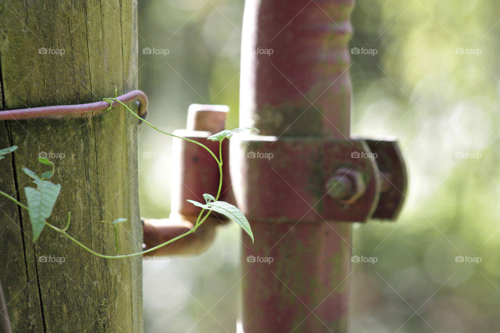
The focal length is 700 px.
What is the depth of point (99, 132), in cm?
27.8
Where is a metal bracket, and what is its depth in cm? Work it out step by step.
Location: (319, 179)
Edge pixels: (233, 178), (404, 181)
Size in the image = √((404 − 233)² + (181 − 178)²) = 171 px
Physical size ≈ 8.4 cm
Depth = focal length × physical size ÷ size in the image = 700 × 8.4 ÷ 171 = 34.4 cm
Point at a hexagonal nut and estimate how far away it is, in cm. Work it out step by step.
Location: (354, 183)
Edge pixels: (347, 168), (356, 200)
Size in the image = √((356 − 347)² + (200 − 168)²) = 33 px
Physical size ≈ 1.6 cm
Depth = focal length × physical size ÷ size in the image = 700 × 1.6 ÷ 33 = 33.9 cm
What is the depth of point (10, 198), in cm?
25.8
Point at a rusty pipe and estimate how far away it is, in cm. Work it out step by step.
Location: (192, 185)
Edge pixels: (175, 254), (212, 105)
Size in the image = √((212 − 175)² + (254 − 105)²) = 154 px
Physical size ≈ 8.5 cm
Depth = focal length × physical size ÷ size in the image = 700 × 8.5 ÷ 154 = 38.6 cm
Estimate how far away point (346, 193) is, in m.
0.34
